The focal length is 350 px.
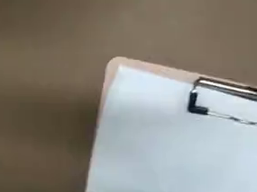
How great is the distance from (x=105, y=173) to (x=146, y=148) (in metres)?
0.036

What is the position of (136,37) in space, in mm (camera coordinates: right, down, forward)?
(7, -42, 262)

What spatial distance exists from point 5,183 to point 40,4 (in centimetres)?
13.4

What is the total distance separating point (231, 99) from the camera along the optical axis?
0.845 feet

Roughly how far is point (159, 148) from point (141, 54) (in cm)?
7.1

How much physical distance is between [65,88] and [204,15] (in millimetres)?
115

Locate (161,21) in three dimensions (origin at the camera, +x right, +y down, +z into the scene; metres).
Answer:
(0.024, -0.053, 0.261)

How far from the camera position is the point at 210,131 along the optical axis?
26.0 centimetres

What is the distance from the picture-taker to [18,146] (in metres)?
0.269

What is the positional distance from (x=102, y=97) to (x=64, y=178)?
70mm

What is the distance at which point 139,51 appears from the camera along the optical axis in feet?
0.863

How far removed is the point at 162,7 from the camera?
26.1 cm

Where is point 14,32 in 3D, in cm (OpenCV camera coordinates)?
(-7.8, -4.3, 26.4)

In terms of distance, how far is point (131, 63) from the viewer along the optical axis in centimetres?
26.1

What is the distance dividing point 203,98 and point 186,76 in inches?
0.81

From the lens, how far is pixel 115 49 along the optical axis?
0.863ft

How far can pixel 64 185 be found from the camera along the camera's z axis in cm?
27.1

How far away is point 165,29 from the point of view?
0.858ft
